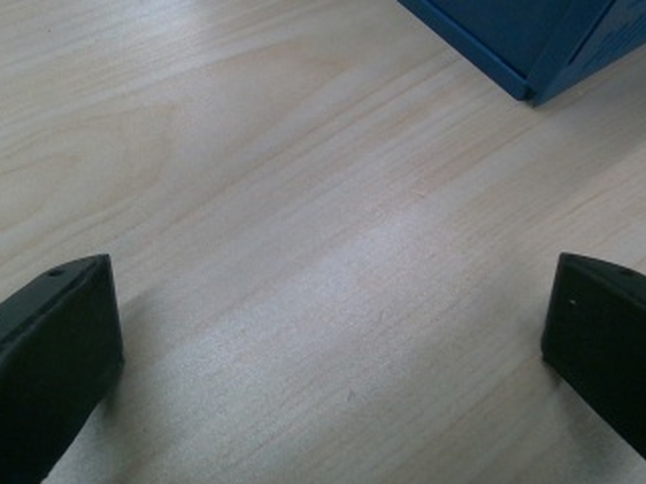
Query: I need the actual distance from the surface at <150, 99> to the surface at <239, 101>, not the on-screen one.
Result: Estimated: 2.7 centimeters.
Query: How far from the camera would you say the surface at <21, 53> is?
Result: The depth is 13.2 centimeters.
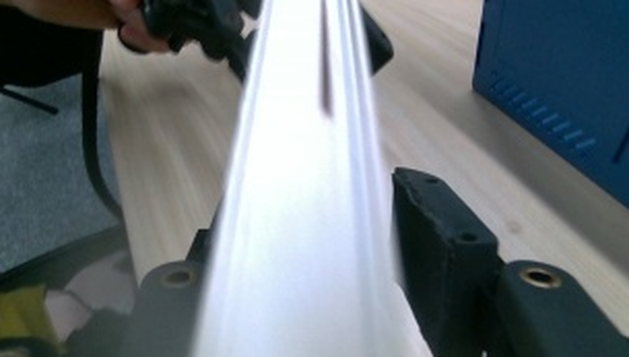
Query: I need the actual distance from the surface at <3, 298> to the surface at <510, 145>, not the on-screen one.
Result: Estimated: 32.1 centimeters.
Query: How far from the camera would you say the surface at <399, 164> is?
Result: The depth is 21.9 centimeters.
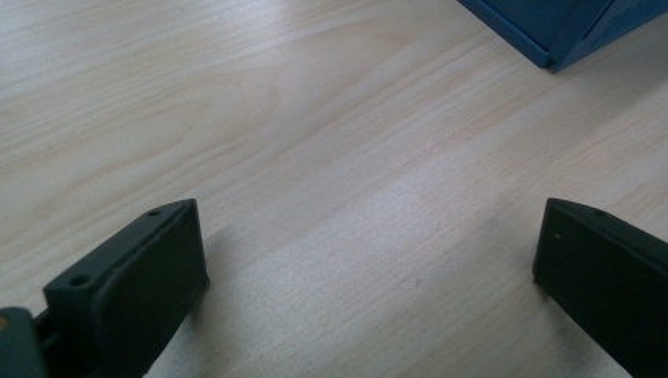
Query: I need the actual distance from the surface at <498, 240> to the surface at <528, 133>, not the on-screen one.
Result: Estimated: 4.4 centimeters.
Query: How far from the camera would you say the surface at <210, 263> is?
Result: The depth is 9.8 centimeters.
